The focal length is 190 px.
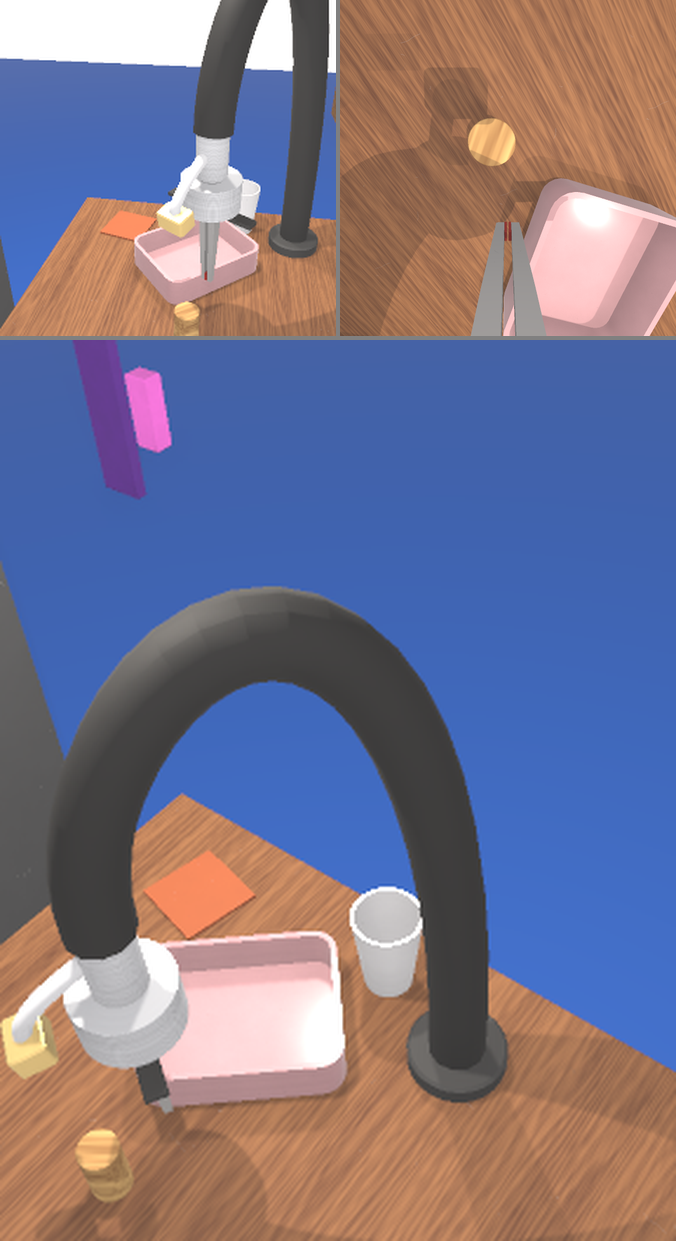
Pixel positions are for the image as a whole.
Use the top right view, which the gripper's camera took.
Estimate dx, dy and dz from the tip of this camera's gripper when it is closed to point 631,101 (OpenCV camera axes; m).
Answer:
(0.124, -0.110, 0.047)

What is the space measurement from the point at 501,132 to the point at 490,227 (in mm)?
124

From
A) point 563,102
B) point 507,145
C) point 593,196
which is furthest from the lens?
point 563,102

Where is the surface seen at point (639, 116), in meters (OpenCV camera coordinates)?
(0.135, -0.053, 0.191)

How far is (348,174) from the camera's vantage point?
20.1cm

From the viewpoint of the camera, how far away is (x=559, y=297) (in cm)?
23.2

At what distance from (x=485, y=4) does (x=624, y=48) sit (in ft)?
0.45

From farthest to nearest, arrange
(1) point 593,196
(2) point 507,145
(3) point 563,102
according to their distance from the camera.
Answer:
(3) point 563,102, (1) point 593,196, (2) point 507,145

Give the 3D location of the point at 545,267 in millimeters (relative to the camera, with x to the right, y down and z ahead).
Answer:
(45, 119, 223)

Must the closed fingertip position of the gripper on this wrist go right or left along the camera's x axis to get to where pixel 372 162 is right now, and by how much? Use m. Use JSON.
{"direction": "left", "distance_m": 0.144}

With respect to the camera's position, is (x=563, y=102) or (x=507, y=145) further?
(x=563, y=102)

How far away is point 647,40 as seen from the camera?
0.579 ft

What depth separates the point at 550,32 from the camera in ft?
0.57

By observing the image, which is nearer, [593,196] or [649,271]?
[593,196]

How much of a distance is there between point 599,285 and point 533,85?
24.7cm

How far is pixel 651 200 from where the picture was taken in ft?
0.69

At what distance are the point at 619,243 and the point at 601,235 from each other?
0.079ft

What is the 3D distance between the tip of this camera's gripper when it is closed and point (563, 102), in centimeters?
13.2

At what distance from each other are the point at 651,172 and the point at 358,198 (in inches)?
12.72

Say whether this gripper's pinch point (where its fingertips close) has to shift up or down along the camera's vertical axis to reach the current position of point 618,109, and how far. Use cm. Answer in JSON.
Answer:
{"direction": "up", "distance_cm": 10.3}

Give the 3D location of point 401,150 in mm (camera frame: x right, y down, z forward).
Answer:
(-112, -19, 196)

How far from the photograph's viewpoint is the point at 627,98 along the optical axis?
0.19 meters

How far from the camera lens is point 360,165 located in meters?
0.20

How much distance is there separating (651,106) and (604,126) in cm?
5.0

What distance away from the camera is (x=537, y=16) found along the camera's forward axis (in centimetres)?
17.2

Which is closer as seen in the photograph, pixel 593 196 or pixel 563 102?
pixel 593 196

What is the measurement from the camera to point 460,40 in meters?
0.17
